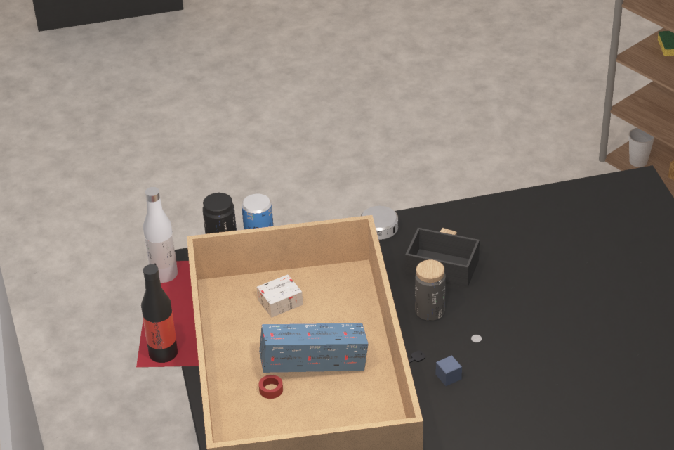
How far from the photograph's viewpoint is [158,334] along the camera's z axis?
2.990m

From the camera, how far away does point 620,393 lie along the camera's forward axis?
293.9 cm

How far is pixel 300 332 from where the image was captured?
2963 mm

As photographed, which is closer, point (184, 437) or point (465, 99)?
point (184, 437)

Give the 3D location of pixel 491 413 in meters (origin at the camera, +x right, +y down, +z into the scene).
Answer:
(0.302, 0.369, 2.908)

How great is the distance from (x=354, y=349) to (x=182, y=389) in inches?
39.29

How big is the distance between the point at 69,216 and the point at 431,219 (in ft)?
4.715

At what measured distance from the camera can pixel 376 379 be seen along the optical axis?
9.790 ft

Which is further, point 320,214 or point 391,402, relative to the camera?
point 320,214

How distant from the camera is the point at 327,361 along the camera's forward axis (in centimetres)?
296.4

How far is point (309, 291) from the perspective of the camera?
3188mm

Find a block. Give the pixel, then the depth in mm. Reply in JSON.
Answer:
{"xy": [448, 370], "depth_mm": 2948}

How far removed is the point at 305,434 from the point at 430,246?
690 mm

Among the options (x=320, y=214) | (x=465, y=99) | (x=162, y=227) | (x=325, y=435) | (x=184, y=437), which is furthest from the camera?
(x=465, y=99)

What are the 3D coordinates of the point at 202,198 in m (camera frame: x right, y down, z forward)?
(-0.402, -0.079, 4.433)

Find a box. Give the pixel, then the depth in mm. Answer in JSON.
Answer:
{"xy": [279, 295], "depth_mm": 3123}

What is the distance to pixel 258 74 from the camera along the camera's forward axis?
4.920 m

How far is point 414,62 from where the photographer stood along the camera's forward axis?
4944mm

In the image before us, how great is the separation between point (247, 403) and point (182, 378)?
95.2cm
